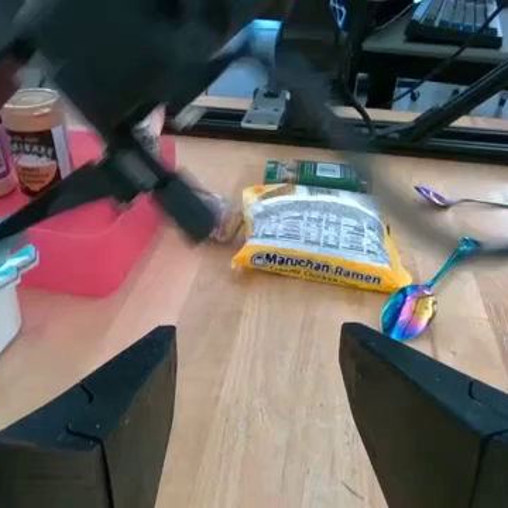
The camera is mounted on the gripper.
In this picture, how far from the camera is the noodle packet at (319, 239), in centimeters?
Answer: 37.6 centimeters
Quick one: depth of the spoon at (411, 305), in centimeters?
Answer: 33.7 centimeters
